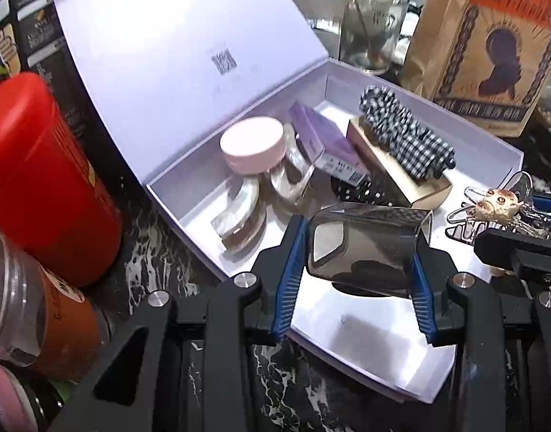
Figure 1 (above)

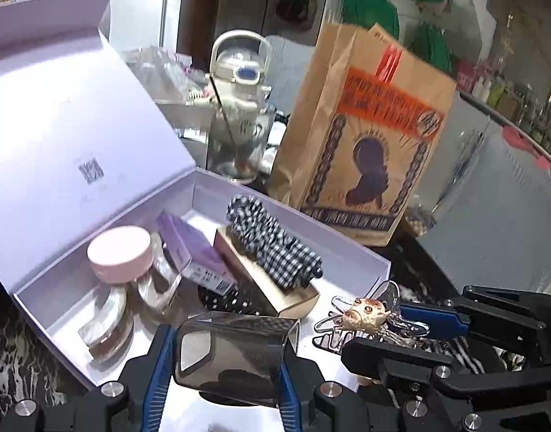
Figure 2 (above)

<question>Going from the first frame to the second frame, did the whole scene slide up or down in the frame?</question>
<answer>down</answer>
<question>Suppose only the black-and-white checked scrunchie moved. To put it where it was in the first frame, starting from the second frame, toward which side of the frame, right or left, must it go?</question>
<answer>right</answer>
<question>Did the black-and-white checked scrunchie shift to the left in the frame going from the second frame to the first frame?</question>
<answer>no</answer>
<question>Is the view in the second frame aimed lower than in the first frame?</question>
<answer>no</answer>
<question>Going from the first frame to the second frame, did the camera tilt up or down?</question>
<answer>up</answer>
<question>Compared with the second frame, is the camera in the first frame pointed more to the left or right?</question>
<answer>left</answer>
